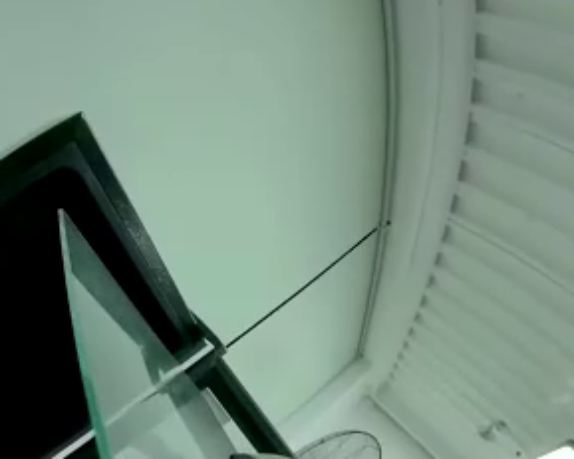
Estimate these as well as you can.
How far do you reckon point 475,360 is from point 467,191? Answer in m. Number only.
1.46
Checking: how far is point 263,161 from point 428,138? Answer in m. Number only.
1.00
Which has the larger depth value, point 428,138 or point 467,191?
point 467,191
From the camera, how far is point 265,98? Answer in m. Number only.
1.08
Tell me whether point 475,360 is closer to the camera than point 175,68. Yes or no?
no
